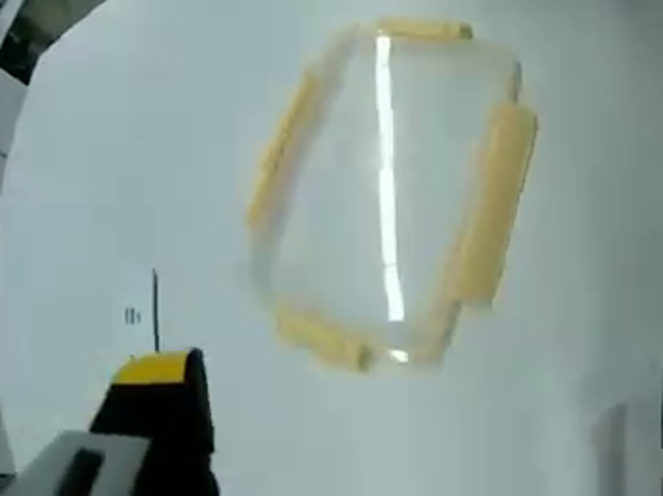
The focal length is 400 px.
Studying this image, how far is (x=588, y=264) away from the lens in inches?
7.00

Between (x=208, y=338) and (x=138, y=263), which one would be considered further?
(x=138, y=263)

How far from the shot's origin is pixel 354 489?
22.2 centimetres

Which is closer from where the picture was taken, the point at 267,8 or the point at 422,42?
the point at 422,42

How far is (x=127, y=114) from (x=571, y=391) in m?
0.464

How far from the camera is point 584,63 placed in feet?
0.611

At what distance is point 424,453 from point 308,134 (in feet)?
0.709

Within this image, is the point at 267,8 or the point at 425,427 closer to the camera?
the point at 425,427

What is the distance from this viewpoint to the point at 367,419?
0.733 ft

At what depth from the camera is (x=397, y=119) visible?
238 millimetres

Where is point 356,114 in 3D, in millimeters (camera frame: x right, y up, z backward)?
(15, 88, -253)

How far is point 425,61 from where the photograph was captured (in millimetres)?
235

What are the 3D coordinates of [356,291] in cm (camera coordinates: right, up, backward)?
(1.4, -2.6, -23.6)

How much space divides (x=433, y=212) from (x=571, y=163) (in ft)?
0.276

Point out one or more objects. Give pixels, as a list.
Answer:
- clear plastic storage box (382, 193)

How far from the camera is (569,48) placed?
192 millimetres

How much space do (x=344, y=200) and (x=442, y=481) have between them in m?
0.182

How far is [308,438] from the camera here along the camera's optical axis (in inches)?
9.42
